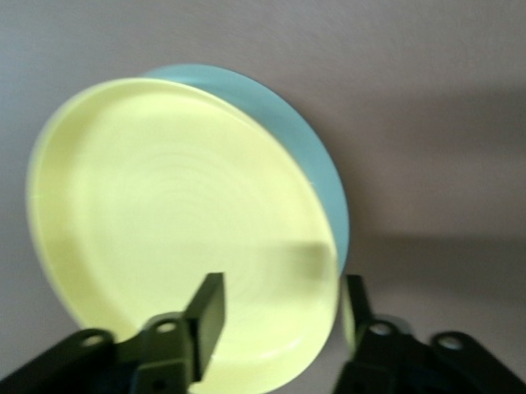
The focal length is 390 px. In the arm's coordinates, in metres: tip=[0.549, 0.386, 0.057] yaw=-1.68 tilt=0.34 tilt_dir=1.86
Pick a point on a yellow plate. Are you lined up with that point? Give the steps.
Yellow plate: at (160, 189)
Going straight down, the gripper lands at: (308, 262)
Error right in the image ≈ -0.091 m
Error up in the image ≈ 0.027 m
Image right, in the arm's axes = (cos(yaw), sin(yaw)) = (cos(-1.68), sin(-1.68)) = (-0.109, -0.994)
Image up, in the arm's axes = (-sin(yaw), cos(yaw)) = (0.994, -0.109)
Move = error right × image right + error up × image up = -0.091 × (-0.109, -0.994) + 0.027 × (0.994, -0.109) = (0.037, 0.088) m
New position = tip + move = (0.549, 0.386) + (0.037, 0.088) = (0.586, 0.474) m
Length of the move = √(0.037² + 0.088²) = 0.095 m
Lined up (within 0.02 m)? 0.095 ≥ 0.02, so no
